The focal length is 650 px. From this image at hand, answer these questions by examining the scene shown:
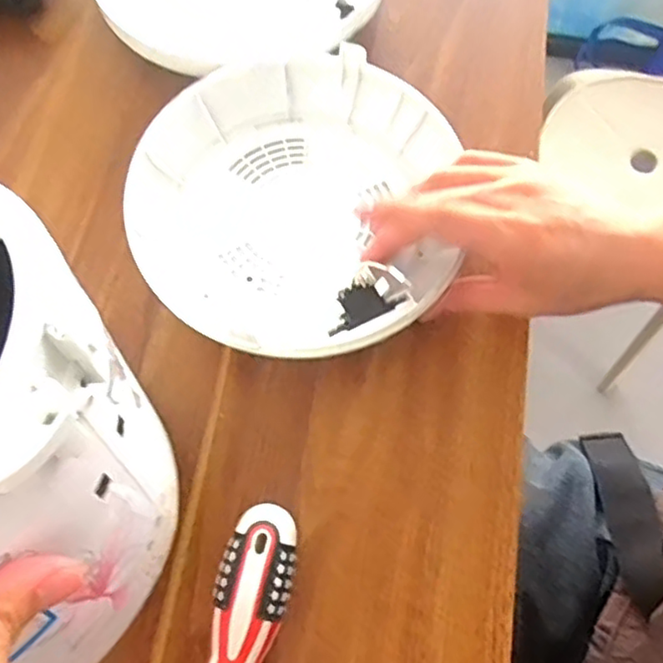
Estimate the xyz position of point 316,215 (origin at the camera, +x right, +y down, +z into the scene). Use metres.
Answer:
(-0.010, -0.074, 0.413)

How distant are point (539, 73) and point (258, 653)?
0.414m

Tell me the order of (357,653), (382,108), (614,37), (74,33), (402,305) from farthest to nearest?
1. (614,37)
2. (74,33)
3. (382,108)
4. (402,305)
5. (357,653)

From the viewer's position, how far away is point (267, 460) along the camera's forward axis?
14.27 inches

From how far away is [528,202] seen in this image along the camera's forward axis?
331 mm

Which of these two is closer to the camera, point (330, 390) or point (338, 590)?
point (338, 590)

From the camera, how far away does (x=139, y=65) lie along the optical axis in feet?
1.527

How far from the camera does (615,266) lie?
0.342 meters

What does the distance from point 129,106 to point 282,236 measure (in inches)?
6.36

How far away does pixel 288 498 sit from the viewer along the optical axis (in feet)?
1.167

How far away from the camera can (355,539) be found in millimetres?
346

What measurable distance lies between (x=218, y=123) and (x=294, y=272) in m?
0.123

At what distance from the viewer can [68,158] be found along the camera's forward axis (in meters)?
0.450

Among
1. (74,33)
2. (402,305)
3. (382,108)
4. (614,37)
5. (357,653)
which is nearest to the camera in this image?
(357,653)

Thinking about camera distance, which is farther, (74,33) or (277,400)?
(74,33)

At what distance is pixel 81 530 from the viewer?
0.235 m

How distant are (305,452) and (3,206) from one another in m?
0.198

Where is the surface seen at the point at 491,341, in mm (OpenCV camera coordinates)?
(96, 6, 389)

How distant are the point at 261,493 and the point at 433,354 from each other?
0.128m

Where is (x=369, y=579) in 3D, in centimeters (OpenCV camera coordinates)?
(2.0, 13.0, 33.9)

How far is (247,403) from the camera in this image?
1.222 feet

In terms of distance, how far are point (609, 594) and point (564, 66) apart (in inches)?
55.38

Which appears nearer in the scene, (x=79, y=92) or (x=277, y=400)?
(x=277, y=400)
